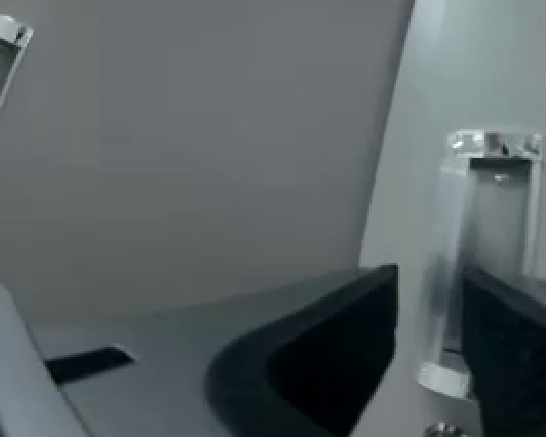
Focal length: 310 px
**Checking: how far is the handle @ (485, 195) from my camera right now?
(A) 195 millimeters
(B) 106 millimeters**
B

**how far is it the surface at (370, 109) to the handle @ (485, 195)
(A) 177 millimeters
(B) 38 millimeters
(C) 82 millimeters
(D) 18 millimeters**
C

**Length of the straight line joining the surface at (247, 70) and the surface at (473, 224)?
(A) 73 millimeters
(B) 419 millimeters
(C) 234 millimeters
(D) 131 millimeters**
D

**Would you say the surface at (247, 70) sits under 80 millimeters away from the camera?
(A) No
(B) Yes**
A

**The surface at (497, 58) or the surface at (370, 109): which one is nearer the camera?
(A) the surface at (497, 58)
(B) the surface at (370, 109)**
A

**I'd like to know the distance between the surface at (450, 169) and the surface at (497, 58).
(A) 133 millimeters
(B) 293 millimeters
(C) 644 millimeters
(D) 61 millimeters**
D

